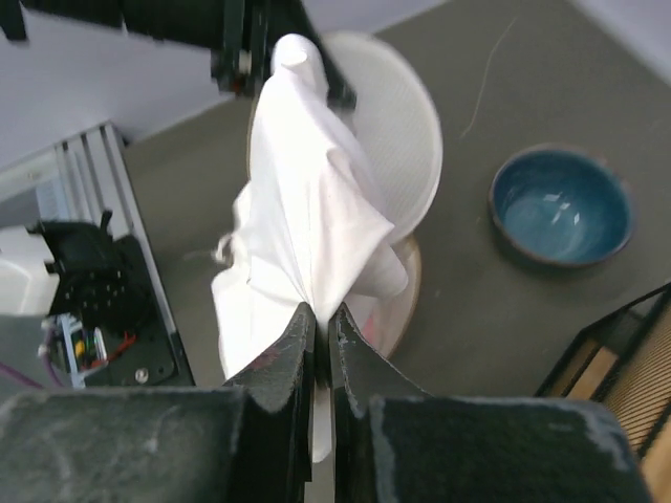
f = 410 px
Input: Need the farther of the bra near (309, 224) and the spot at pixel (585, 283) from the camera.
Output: the spot at pixel (585, 283)
